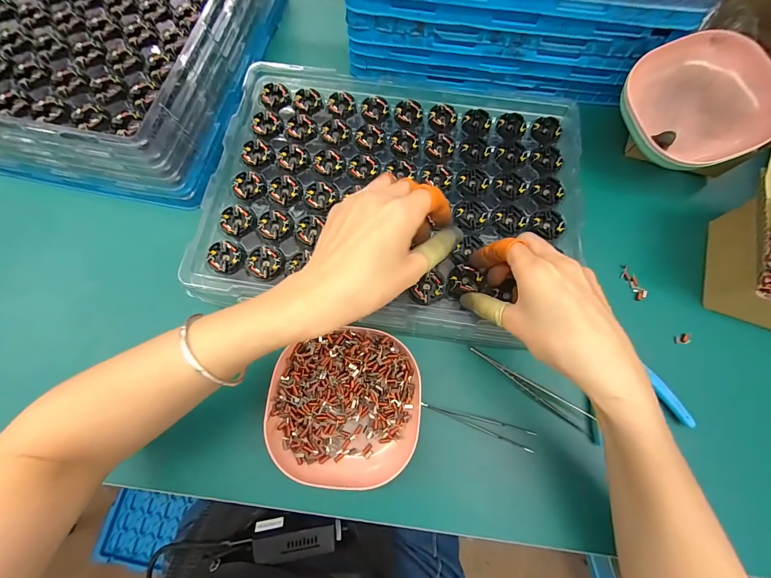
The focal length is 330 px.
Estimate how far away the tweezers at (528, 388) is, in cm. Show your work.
Edges: (470, 346), (600, 440)
Actual span parallel to the image plane ≈ 15.4 cm
Apparent span = √((600 - 470)² + (440 - 346)²) = 160 px
Distance from the camera = focal length × actual span / apparent span = 330 × 15.4 / 160 = 31.8 cm
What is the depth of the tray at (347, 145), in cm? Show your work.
Edges: (201, 200), (579, 251)
Actual span parallel to the image plane ≈ 39.8 cm
Apparent span = √((579 - 201)² + (251 - 200)²) = 381 px
Distance from the camera = focal length × actual span / apparent span = 330 × 39.8 / 381 = 34.5 cm
